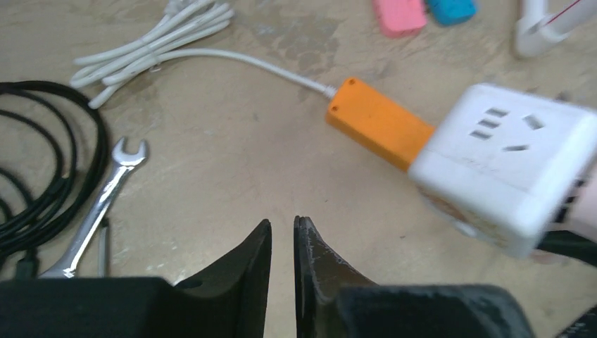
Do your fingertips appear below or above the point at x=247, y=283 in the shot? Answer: above
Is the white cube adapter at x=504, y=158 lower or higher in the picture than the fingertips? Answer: higher
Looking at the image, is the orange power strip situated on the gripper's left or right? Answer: right
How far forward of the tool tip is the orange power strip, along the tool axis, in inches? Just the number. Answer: 6.5
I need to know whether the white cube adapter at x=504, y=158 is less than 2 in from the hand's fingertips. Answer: no
